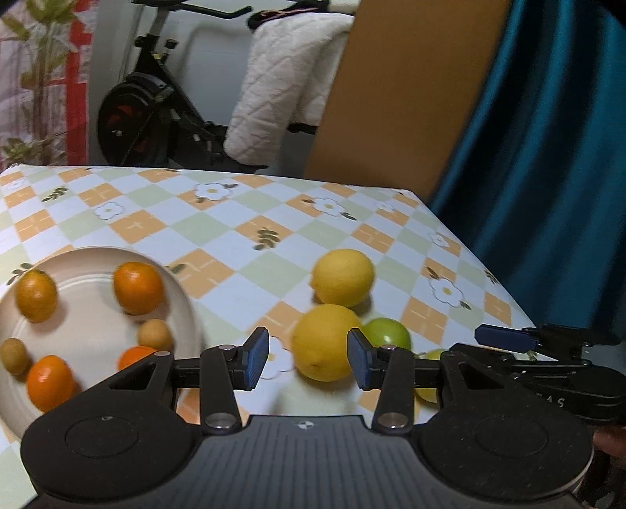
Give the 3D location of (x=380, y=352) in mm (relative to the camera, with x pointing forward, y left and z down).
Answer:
(112, -30, 35)

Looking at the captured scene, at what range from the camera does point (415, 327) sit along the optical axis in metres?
0.298

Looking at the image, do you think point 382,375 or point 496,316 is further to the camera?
point 496,316

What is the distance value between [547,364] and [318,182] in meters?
0.473

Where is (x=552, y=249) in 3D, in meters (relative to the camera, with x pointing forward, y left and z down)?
(0.414, -0.472, -0.032)

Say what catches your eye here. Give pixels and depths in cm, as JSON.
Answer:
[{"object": "lemon", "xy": [326, 343], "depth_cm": 19.8}]

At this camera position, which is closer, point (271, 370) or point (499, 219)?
point (271, 370)

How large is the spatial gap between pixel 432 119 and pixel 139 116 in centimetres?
109.0

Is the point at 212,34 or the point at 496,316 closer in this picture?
the point at 496,316

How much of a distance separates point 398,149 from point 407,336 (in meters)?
0.518

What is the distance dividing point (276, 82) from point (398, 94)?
0.329 metres

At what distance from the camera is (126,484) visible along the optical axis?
0.034 meters

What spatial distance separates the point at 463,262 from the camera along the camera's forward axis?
442 mm

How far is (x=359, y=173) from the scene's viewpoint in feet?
2.197

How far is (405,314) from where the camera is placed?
0.310 m

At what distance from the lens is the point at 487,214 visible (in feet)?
1.774

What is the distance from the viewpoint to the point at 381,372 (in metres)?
0.103

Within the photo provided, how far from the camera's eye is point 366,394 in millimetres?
225
